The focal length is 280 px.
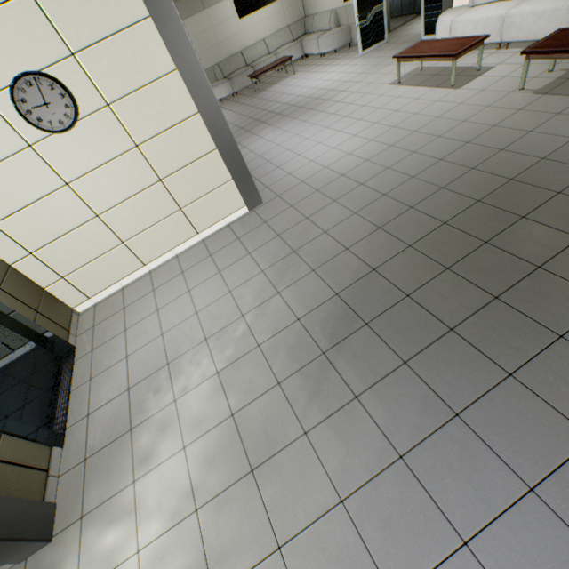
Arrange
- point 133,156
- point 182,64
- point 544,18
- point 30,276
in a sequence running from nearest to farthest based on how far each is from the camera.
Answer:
point 182,64 < point 133,156 < point 30,276 < point 544,18

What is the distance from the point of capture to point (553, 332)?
7.09 feet

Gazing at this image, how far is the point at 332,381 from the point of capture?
8.13 feet

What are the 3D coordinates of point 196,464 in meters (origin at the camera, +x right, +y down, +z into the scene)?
(-0.75, 1.52, 2.40)

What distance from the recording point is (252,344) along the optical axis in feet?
9.95

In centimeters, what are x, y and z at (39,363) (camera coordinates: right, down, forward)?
(-301, 97, 350)

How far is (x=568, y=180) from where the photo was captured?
3.06m

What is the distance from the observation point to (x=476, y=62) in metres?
5.83

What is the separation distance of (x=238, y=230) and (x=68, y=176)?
2295mm

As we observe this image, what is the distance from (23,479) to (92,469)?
20.1 inches

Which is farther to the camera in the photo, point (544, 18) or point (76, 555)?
point (544, 18)

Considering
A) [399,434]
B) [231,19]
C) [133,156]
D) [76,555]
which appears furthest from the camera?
[231,19]

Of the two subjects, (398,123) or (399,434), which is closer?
(399,434)

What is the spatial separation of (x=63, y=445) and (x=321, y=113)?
25.3 ft

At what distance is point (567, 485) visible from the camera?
5.33ft

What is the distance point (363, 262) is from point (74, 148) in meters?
3.75

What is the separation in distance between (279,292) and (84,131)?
3050 mm

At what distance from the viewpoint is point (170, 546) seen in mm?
2078

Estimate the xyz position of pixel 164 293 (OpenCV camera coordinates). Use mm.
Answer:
(-1765, 137, 4168)

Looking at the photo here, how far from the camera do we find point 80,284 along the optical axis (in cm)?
439

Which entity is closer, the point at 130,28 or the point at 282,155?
the point at 130,28

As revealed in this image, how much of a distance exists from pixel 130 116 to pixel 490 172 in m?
4.54

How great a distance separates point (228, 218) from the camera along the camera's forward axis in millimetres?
4840
